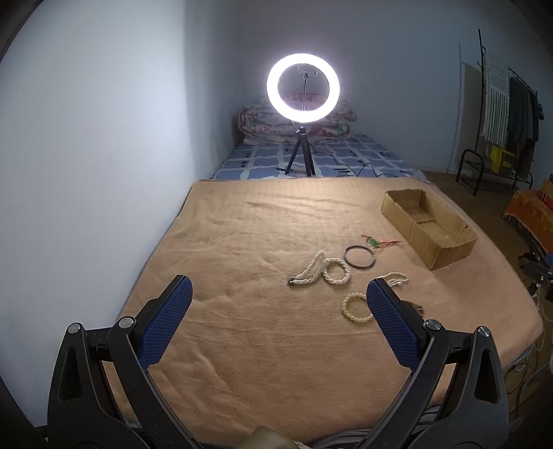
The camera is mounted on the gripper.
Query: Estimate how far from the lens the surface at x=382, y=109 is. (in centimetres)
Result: ~154.6 cm
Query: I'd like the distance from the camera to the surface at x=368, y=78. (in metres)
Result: ~1.397 m
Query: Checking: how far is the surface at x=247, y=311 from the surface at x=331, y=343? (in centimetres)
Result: ~14.4 cm
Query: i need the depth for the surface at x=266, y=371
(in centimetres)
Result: ~24.1 cm
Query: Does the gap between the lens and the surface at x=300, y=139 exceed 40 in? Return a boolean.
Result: false
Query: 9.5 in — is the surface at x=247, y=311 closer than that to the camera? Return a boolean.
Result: false
